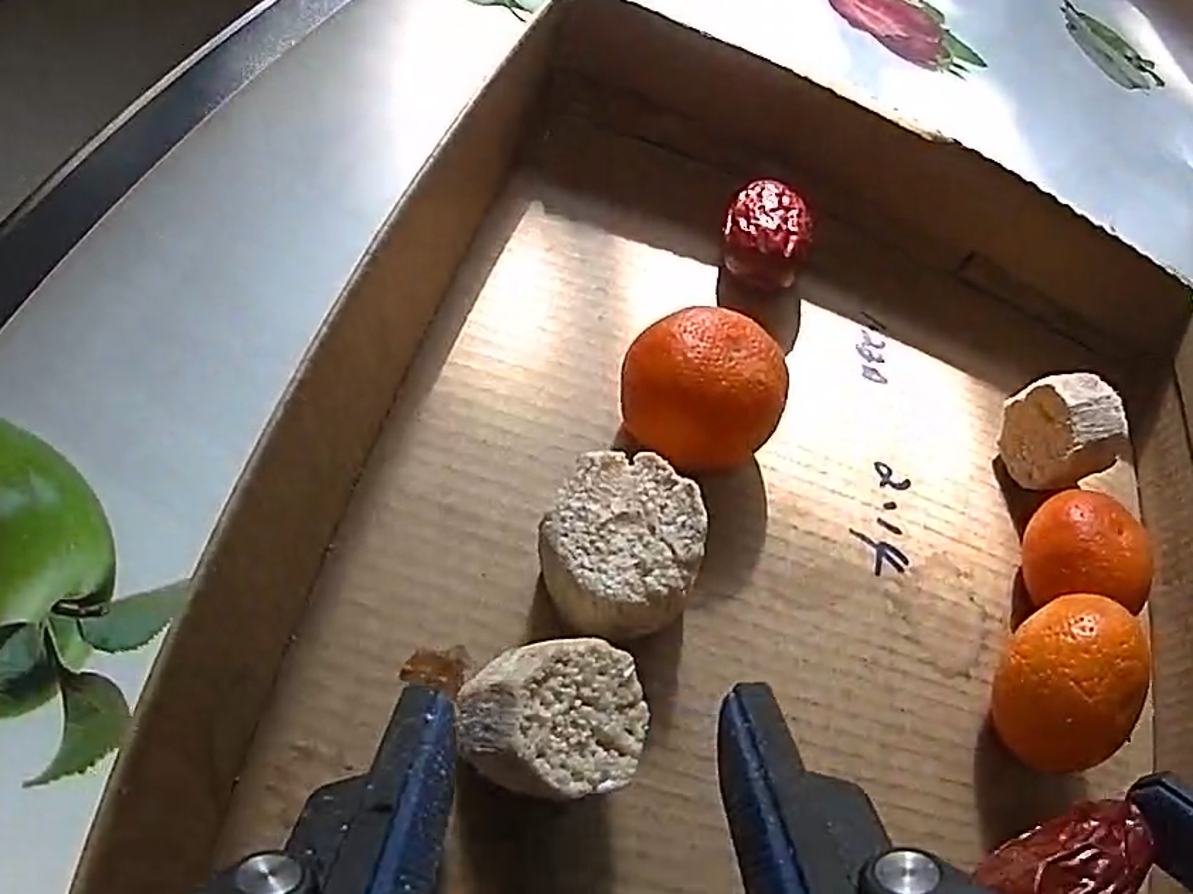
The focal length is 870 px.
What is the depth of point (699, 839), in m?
0.138
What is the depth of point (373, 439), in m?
0.159
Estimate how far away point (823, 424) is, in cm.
18.7
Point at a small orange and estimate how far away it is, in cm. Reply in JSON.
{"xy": [1076, 665], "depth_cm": 14.0}
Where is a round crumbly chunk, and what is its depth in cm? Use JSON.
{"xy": [549, 716], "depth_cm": 11.9}
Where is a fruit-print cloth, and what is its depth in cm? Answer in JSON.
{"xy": [1005, 6], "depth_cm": 36.7}
